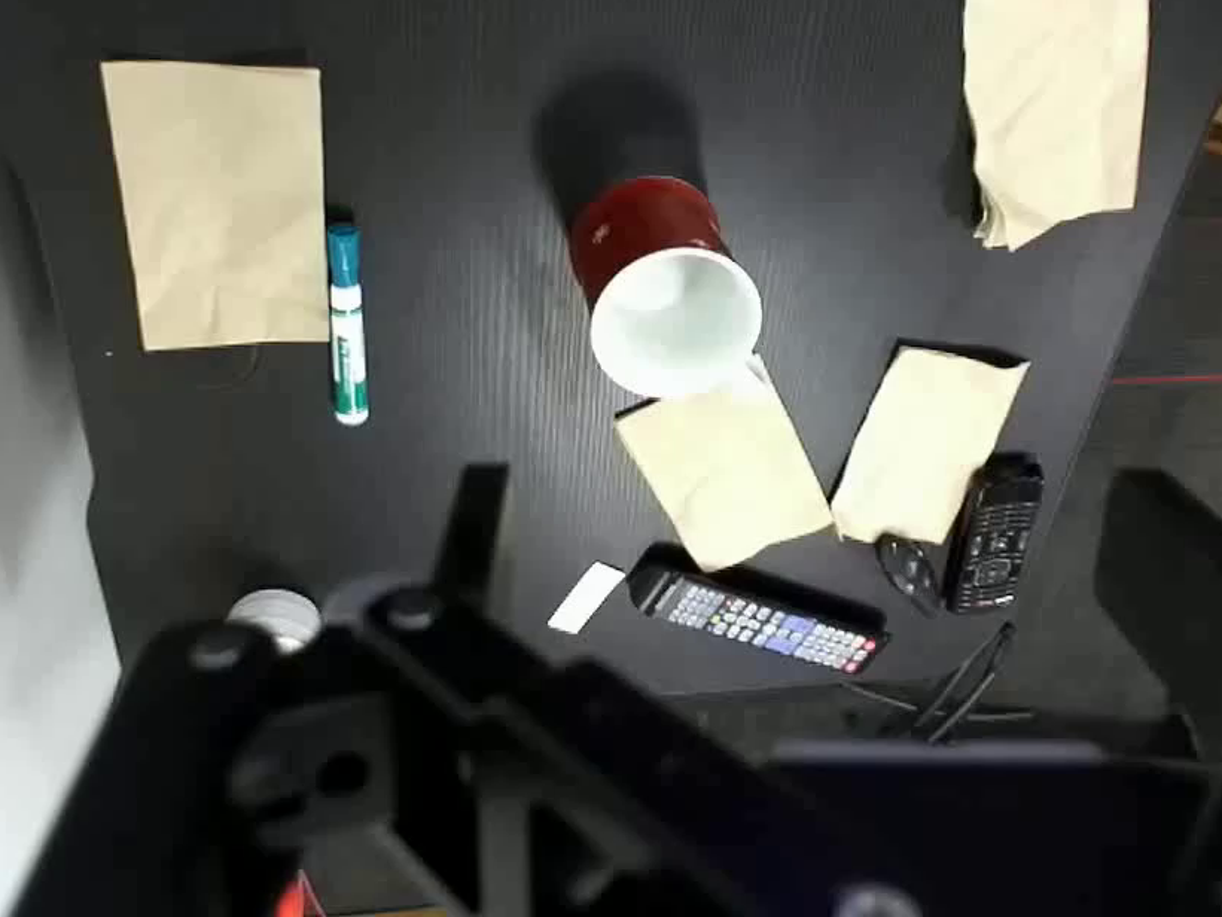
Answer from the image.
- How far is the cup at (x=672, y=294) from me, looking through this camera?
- 67.0 cm
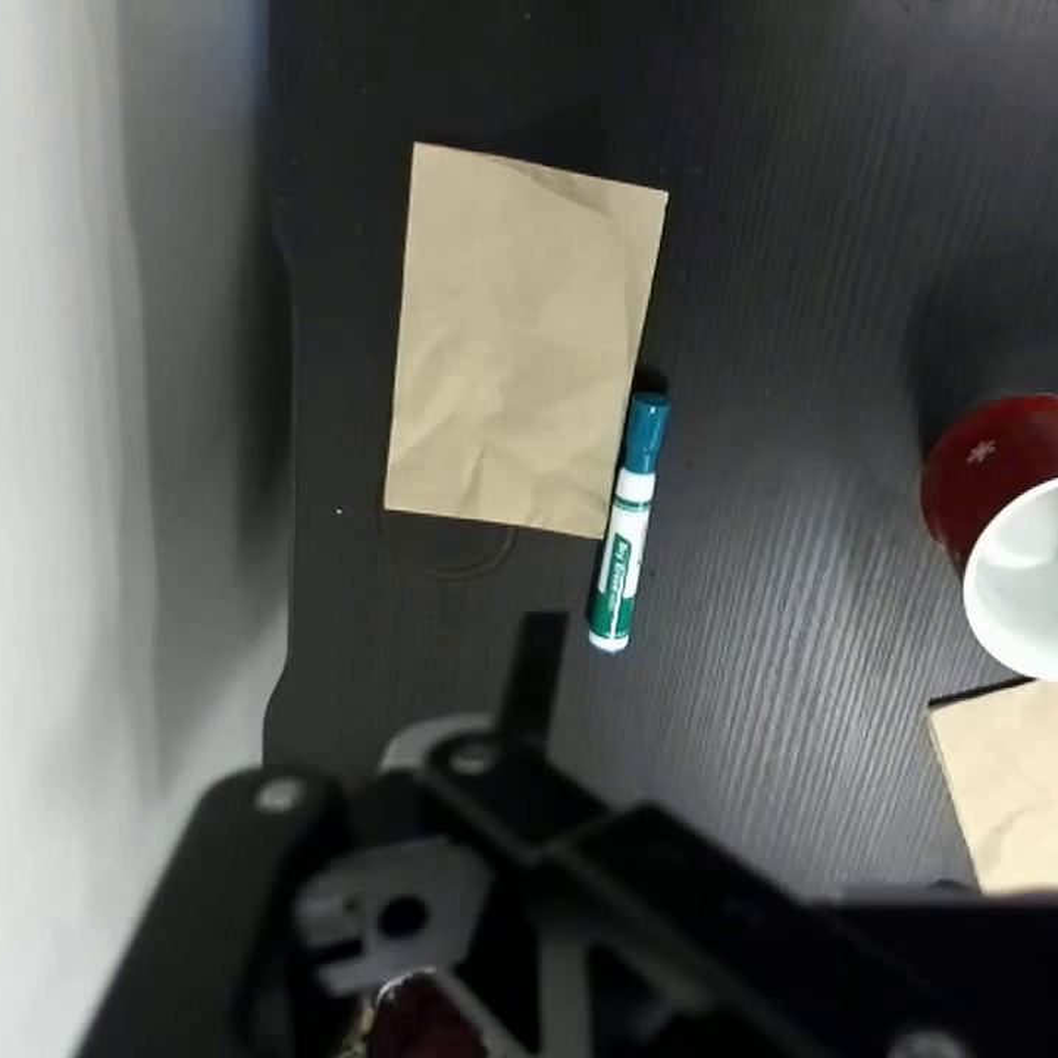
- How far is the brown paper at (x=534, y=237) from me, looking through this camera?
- 46.3 cm
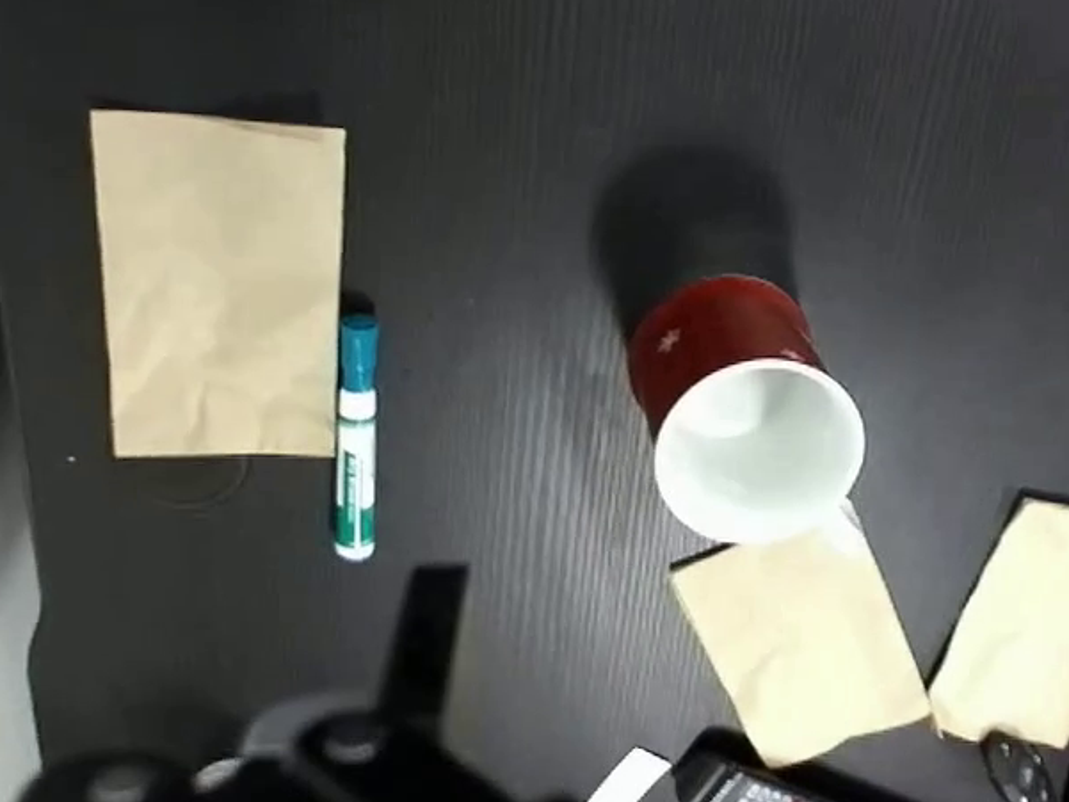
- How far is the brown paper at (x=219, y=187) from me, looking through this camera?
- 58.2 cm
